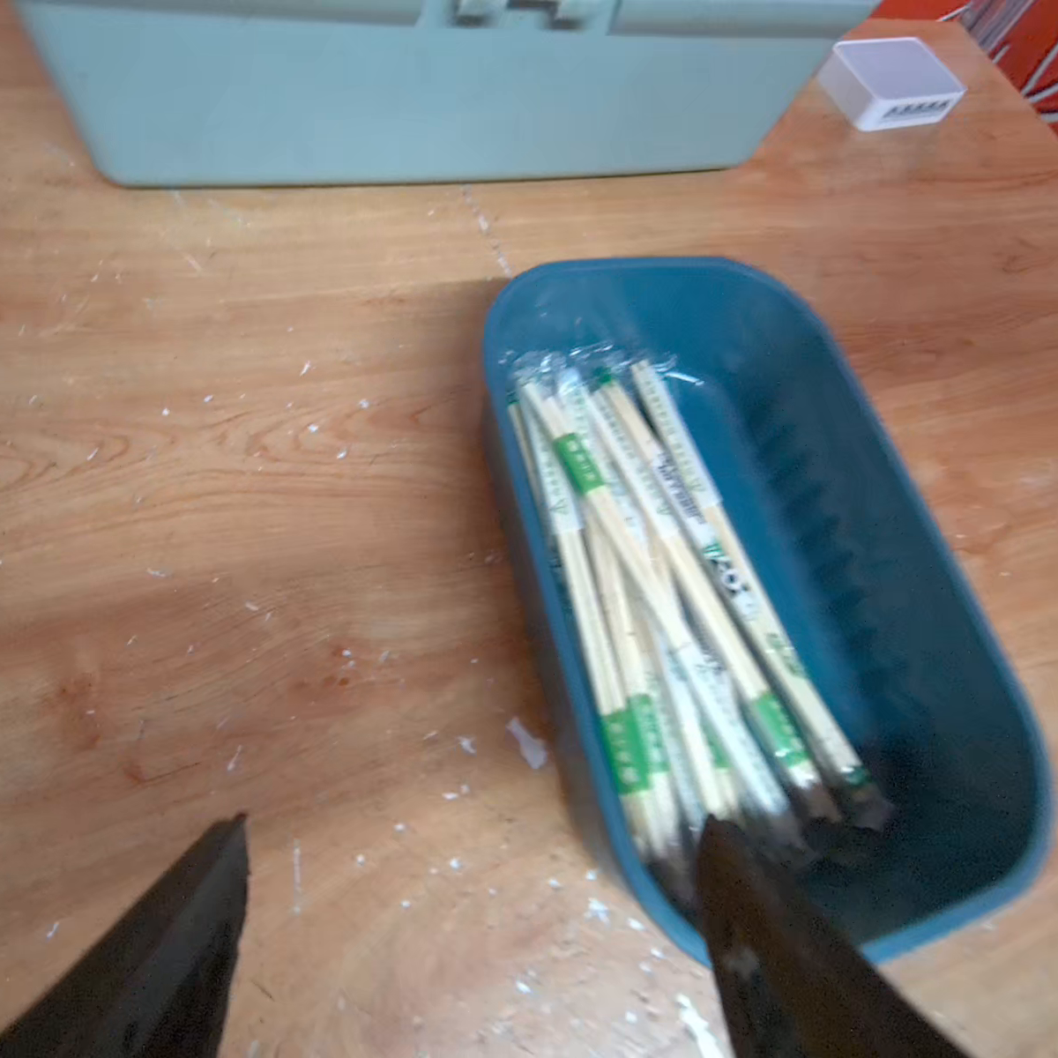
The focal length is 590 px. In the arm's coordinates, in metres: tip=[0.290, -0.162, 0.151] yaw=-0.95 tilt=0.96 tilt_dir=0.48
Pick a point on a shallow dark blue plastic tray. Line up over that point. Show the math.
Shallow dark blue plastic tray: pixel (858, 570)
Spot straight below the gripper: (396, 843)
Gap right in the picture ≈ 0.195 m
Gap up in the picture ≈ 0.098 m
Picture right, in the arm's axes = (cos(yaw), sin(yaw)) = (cos(-0.95), sin(-0.95)) = (0.582, -0.813)
Picture up, in the arm's axes = (-sin(yaw), cos(yaw)) = (0.813, 0.582)
Move = gap right × picture right + gap up × picture up = 0.195 × (0.582, -0.813) + 0.098 × (0.813, 0.582) = (0.193, -0.101) m
Goal = tip + move = (0.290, -0.162) + (0.193, -0.101) = (0.483, -0.263) m
Distance to move = √(0.193² + (-0.101)²) = 0.218 m
Already lined up (within 0.02 m)? 0.218 ≥ 0.02, so no
